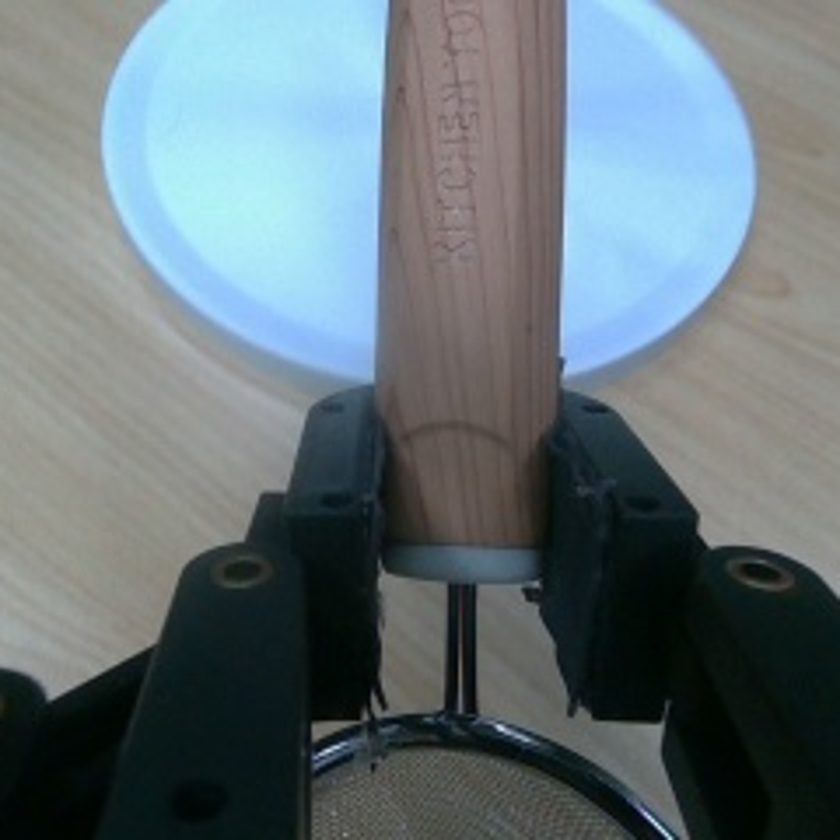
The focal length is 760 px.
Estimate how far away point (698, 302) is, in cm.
21.5
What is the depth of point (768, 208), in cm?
24.8
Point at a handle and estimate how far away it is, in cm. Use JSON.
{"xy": [474, 211], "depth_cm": 9.3}
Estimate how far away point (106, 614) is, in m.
0.18
